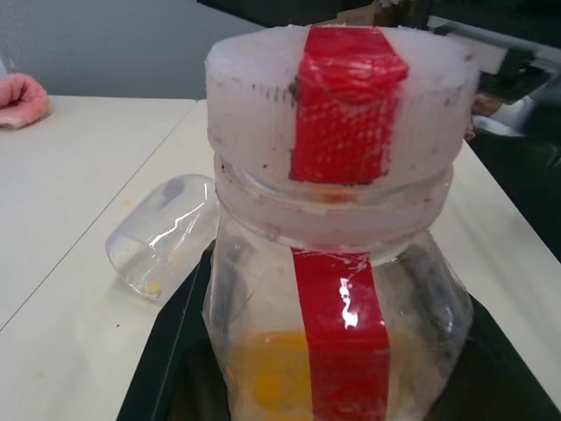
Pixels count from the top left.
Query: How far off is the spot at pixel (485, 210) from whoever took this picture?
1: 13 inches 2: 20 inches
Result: 1
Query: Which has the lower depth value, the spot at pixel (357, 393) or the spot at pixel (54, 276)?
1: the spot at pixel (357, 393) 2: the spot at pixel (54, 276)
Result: 1
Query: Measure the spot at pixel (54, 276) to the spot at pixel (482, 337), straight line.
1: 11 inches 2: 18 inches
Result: 1
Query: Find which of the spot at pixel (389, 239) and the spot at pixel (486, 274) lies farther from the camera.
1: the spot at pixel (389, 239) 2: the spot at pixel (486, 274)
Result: 2
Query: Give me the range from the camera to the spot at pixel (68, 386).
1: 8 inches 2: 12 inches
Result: 1
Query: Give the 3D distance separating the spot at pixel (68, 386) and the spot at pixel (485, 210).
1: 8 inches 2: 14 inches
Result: 2
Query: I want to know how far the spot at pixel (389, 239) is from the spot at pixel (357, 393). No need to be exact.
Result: 1 inch.
